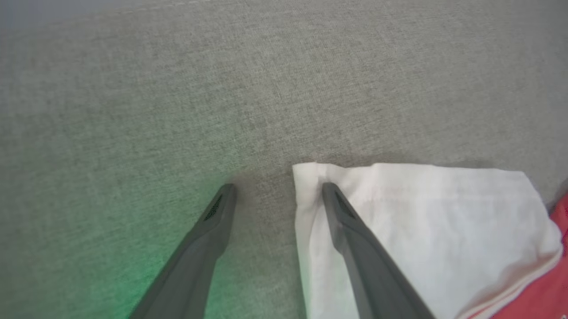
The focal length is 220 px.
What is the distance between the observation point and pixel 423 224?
11.3 centimetres

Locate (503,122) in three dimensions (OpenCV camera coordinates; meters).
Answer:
(0.157, -0.021, 0.150)

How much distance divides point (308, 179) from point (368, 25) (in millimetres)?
102

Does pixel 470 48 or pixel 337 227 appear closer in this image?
pixel 337 227

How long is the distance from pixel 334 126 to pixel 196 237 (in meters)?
0.09

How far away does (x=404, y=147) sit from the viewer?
12.7 centimetres

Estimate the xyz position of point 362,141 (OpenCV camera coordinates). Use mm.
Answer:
(44, -6, 121)

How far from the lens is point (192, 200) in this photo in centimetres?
9.6

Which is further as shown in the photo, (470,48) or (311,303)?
(470,48)

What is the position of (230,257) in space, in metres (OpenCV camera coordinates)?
(-0.024, 0.047, 0.097)

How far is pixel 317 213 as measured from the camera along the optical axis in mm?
103

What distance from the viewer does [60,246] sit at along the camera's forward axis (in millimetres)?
82

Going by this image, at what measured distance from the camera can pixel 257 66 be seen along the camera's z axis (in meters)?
0.11

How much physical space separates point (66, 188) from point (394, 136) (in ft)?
0.53

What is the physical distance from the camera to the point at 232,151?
0.335 ft

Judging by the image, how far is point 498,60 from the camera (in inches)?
6.10

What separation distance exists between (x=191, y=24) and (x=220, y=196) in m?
0.09

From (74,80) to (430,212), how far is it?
0.18m

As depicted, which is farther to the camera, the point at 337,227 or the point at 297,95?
the point at 297,95

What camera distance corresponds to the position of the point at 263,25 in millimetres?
115

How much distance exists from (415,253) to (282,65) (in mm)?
121
